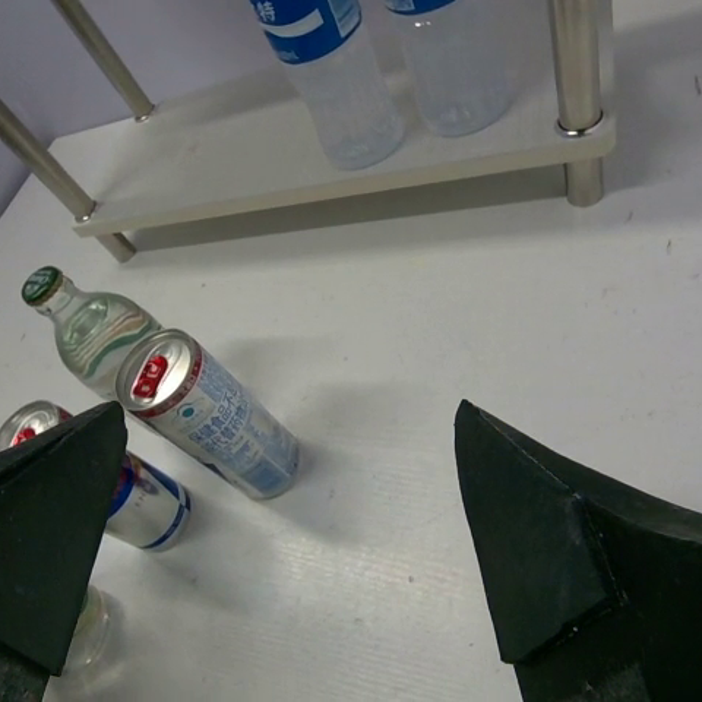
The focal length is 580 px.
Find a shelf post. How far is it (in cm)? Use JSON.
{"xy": [101, 54], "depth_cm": 60.5}
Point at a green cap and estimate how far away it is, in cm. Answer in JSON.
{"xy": [40, 285], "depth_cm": 33.9}
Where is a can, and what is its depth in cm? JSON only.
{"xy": [173, 386], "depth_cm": 29.6}
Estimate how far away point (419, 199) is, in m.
0.49
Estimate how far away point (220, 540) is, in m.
0.39
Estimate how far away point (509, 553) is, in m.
0.11
